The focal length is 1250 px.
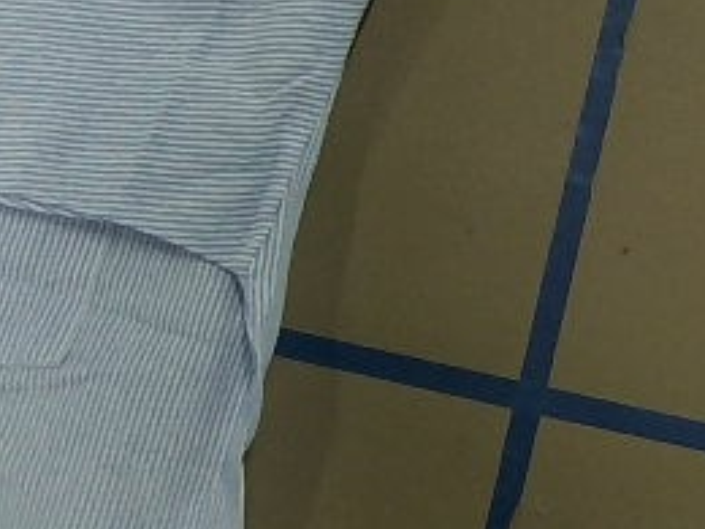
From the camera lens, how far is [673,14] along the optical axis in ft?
1.40

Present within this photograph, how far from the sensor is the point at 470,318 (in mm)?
434

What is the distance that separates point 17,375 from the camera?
0.46 metres

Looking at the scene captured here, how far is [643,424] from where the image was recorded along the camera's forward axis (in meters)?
0.42

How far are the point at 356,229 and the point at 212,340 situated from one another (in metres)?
0.06

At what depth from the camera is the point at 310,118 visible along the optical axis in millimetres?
435

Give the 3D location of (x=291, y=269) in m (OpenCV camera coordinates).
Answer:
(-0.021, 0.002, 0.446)

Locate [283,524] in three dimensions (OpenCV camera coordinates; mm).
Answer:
(-23, 89, 443)

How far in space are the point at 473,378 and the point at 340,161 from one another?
0.292 ft

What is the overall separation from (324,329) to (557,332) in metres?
0.08

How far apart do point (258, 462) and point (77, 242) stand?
99 mm

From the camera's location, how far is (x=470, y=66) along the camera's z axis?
43.8 centimetres

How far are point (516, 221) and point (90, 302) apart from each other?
0.15m

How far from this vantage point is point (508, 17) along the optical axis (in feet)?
1.43

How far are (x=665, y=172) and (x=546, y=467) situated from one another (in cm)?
11.0

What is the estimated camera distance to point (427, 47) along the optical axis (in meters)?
0.44

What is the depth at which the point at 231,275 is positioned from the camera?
44.3 cm

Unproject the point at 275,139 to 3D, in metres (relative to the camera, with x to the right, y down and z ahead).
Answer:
(-0.026, -0.043, 0.435)
